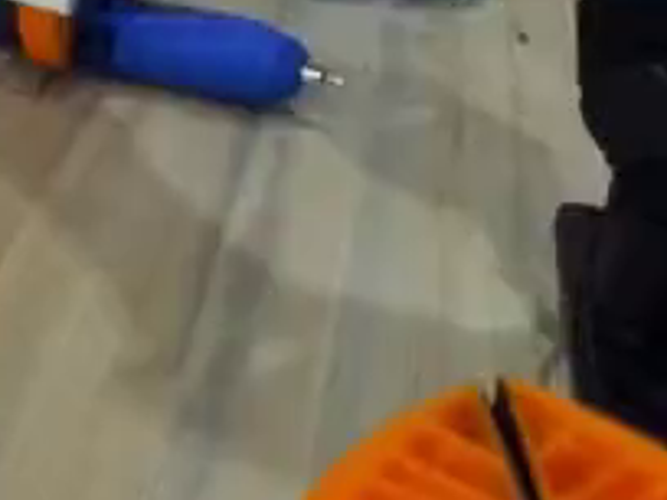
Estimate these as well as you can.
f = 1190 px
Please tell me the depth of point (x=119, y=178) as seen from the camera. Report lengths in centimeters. 58 centimeters from the camera.
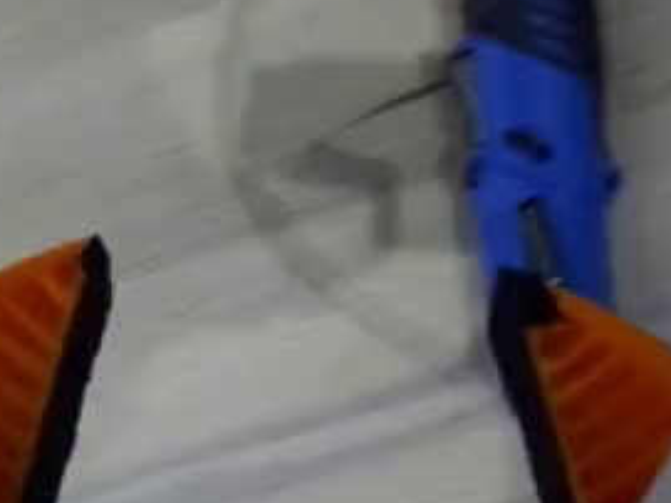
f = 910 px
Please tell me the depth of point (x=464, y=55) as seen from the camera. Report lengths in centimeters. 33 centimeters from the camera.
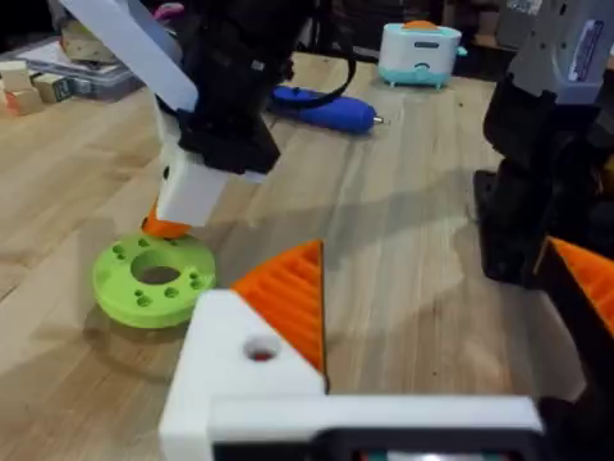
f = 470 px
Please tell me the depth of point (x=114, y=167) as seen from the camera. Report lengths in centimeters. 54 centimeters from the camera.
